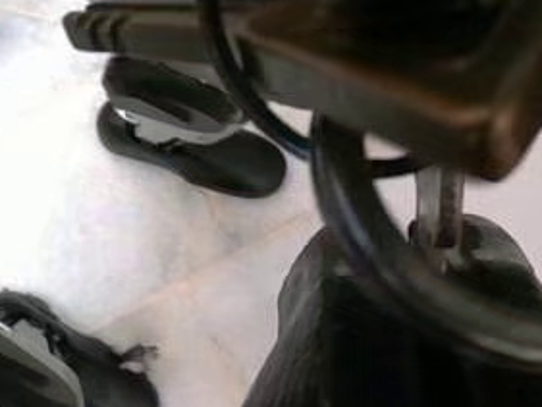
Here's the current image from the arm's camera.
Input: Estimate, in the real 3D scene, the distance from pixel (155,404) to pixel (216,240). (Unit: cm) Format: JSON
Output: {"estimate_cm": 16.4}
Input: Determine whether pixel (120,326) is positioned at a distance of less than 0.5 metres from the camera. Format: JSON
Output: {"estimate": false}
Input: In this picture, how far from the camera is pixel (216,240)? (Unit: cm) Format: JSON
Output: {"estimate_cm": 77.2}
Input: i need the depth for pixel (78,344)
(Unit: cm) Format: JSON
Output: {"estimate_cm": 68.9}
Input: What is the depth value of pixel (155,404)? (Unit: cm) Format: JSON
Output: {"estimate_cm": 71.2}
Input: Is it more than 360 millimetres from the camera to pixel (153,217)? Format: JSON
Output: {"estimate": true}
